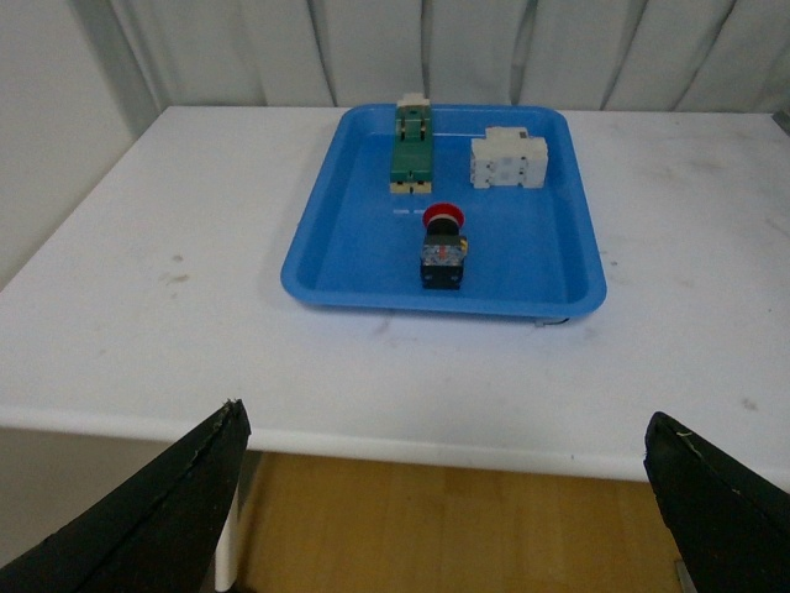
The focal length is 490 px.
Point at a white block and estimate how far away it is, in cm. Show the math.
Location: (509, 162)
Opposite edges: (470, 157), (547, 157)
Apparent span = 547 - 470 = 77 px
True span ≈ 7.7 cm
Depth = focal length · true span / apparent span = 490 · 7.7 / 77 = 49.0 cm
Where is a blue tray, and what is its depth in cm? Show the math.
Location: (347, 247)
Opposite edges: (309, 199), (588, 217)
Apparent span = √((588 - 309)² + (217 - 199)²) = 280 px
True span ≈ 25.8 cm
Depth = focal length · true span / apparent span = 490 · 25.8 / 280 = 45.1 cm
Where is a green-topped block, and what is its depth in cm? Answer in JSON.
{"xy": [414, 148], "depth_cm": 52.9}
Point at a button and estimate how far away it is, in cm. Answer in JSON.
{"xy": [443, 245], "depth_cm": 42.1}
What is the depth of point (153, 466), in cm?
7.8
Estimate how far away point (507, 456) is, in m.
0.329
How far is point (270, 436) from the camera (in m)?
0.346
